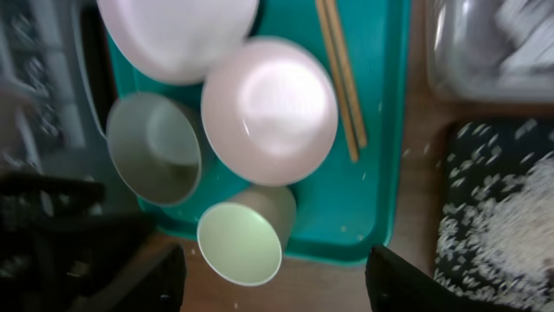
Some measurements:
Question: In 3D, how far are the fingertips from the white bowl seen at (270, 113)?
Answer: 7.8 in

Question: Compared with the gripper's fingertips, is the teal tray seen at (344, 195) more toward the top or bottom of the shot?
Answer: top

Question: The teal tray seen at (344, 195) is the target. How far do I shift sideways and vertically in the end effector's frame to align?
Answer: right: 2.7 in, down: 3.2 in

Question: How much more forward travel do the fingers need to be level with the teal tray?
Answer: 6.5 in

